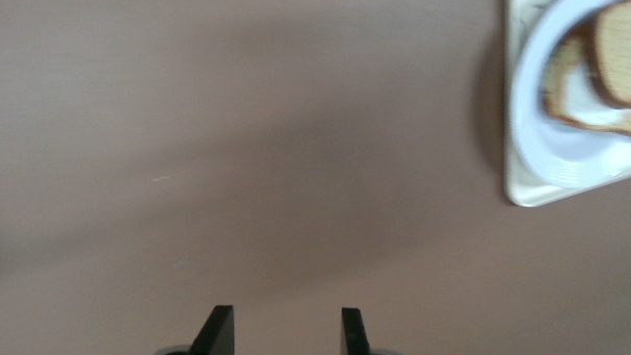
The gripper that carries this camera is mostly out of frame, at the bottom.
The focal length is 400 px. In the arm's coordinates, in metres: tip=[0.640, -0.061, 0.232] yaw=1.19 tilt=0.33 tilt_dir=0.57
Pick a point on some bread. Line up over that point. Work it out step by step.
Bread: at (621, 51)
Where the gripper would land: (233, 192)
Gap right in the image ≈ 0.377 m
Gap up in the image ≈ 0.121 m
Image right, in the arm's axes = (cos(yaw), sin(yaw)) = (cos(1.19), sin(1.19)) = (0.372, 0.928)
Image up, in the arm's axes = (-sin(yaw), cos(yaw)) = (-0.928, 0.372)
Move = gap right · image right + gap up · image up = 0.377 · (0.372, 0.928) + 0.121 · (-0.928, 0.372) = (0.028, 0.395) m
Target = tip + move = (0.640, -0.061) + (0.028, 0.395) = (0.668, 0.334) m
Distance to move = √(0.028² + 0.395²) = 0.396 m
Lined up before moving (within 0.02 m)? 0.396 ≥ 0.02, so no
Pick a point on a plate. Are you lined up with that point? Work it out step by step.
Plate: at (543, 129)
Where the gripper would land: (233, 192)
Gap right in the image ≈ 0.354 m
Gap up in the image ≈ 0.039 m
Image right, in the arm's axes = (cos(yaw), sin(yaw)) = (cos(1.19), sin(1.19)) = (0.372, 0.928)
Image up, in the arm's axes = (-sin(yaw), cos(yaw)) = (-0.928, 0.372)
Move = gap right · image right + gap up · image up = 0.354 · (0.372, 0.928) + 0.039 · (-0.928, 0.372) = (0.095, 0.343) m
Target = tip + move = (0.640, -0.061) + (0.095, 0.343) = (0.735, 0.282) m
Distance to move = √(0.095² + 0.343²) = 0.356 m
Lined up (within 0.02 m)? 0.356 ≥ 0.02, so no
